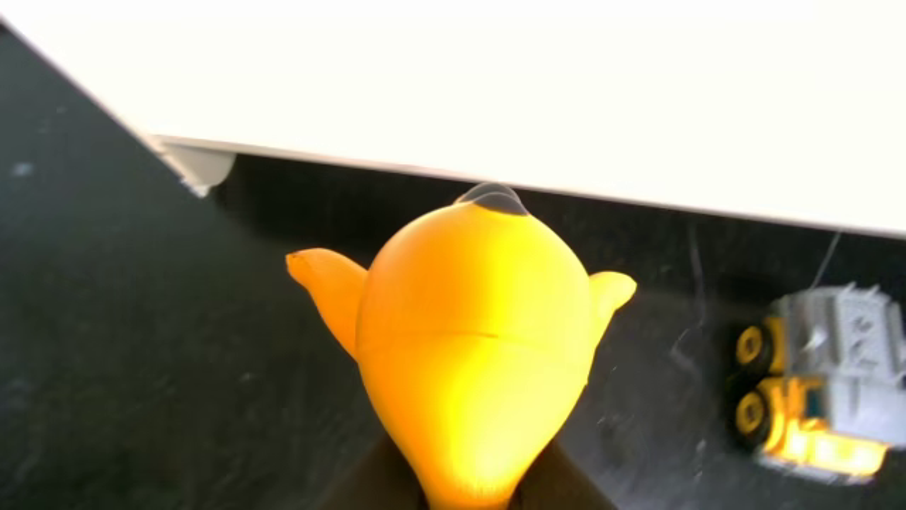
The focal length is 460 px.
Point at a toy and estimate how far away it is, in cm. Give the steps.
Position in the image: (818, 418)
Opposite edges: (820, 288), (820, 479)
Apparent span = 479 − 288 = 191 px
True span ≈ 10.7 cm
Distance = focal length × true span ÷ apparent span = 460 × 10.7 ÷ 191 = 25.8 cm
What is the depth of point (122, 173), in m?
0.390
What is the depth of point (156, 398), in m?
0.316
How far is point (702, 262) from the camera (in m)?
0.328
